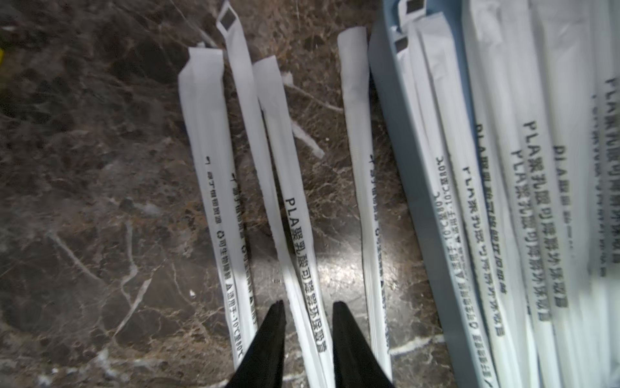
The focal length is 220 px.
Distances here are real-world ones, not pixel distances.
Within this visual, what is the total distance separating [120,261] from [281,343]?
0.355 ft

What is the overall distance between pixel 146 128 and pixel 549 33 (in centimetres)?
19.9

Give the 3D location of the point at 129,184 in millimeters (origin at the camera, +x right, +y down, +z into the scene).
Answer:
(-96, -2, 119)

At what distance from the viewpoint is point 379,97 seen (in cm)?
10.9

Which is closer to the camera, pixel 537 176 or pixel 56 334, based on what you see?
pixel 537 176

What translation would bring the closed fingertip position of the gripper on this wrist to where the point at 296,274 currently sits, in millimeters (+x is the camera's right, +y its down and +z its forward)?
(-5, -4, 29)

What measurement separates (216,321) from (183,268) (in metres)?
0.04

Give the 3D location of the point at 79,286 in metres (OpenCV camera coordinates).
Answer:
(-0.133, 0.055, 0.128)

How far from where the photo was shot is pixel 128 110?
11.3 centimetres

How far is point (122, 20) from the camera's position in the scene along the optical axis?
0.11m

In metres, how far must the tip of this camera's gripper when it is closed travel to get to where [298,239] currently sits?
0.04

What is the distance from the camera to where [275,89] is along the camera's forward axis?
110mm

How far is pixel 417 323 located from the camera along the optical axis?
0.13 m

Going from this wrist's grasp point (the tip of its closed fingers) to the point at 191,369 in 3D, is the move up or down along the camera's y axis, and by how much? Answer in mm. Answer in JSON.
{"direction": "down", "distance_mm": 57}

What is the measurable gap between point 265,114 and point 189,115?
0.125 feet

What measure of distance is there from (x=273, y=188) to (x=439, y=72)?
9.6 centimetres

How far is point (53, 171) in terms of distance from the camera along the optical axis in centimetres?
11.8

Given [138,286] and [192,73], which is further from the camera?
[138,286]

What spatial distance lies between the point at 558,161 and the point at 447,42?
0.257 ft

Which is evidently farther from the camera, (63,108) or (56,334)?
(56,334)

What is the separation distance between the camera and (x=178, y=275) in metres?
0.13

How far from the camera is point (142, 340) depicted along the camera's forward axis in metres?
0.13

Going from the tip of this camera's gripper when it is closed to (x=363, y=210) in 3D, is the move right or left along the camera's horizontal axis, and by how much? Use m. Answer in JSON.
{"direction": "right", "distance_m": 0.032}

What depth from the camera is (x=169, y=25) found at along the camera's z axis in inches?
4.20

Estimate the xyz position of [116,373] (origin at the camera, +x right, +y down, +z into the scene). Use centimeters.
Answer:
(-12.0, 11.1, 13.8)
